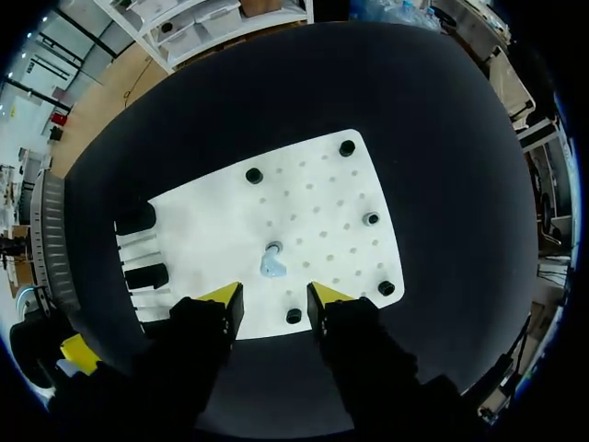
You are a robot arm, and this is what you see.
Q: Find the depth of the spot at pixel (256, 81).
A) 4.1 in B) 6.9 in C) 2.4 in D) 1.4 in
A: B
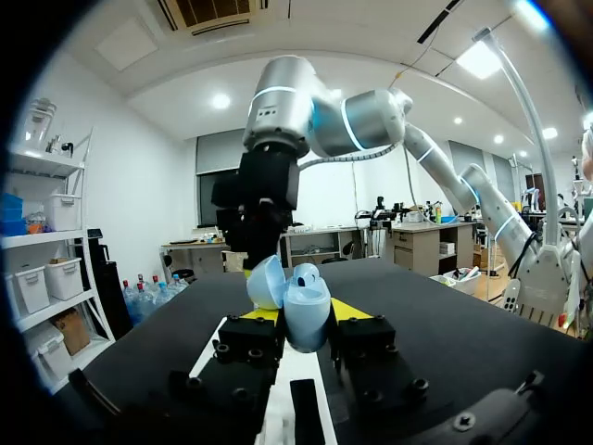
Q: Find the depth of the spot at pixel (343, 286).
A) 18.8 in B) 7.6 in C) 11.9 in
A: A
